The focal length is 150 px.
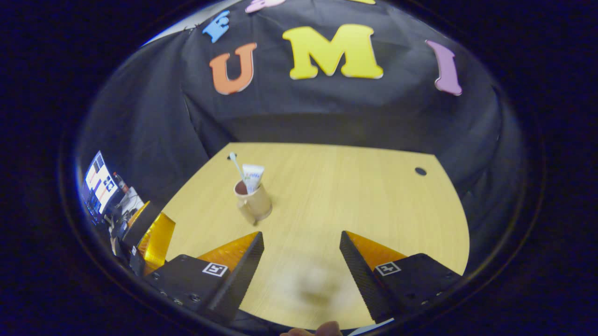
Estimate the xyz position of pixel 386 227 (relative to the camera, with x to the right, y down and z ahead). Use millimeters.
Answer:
(233, 171, 333)

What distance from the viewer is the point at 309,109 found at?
0.60 metres

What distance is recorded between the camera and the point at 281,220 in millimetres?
400

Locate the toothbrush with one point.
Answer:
[236, 166]

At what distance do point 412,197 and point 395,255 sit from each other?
43.6cm

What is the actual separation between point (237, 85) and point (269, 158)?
0.49 meters

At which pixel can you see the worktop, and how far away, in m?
(364, 196), 0.438 m

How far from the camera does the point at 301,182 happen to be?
522 millimetres

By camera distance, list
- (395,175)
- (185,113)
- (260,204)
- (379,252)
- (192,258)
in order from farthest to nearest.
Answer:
(185,113), (395,175), (260,204), (379,252), (192,258)

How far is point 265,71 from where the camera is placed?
519mm

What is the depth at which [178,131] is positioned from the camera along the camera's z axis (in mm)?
840

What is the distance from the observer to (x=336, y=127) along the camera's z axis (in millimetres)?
626

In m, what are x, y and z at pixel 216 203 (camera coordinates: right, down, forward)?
(-0.299, 0.128, 0.465)

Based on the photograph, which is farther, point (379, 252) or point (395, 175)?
point (395, 175)

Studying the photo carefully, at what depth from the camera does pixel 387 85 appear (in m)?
0.40

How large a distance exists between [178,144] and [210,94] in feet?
1.73

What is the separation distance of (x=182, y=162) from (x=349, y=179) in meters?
1.19

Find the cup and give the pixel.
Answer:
(254, 201)

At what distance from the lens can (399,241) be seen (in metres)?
0.29

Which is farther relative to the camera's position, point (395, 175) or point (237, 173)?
point (237, 173)
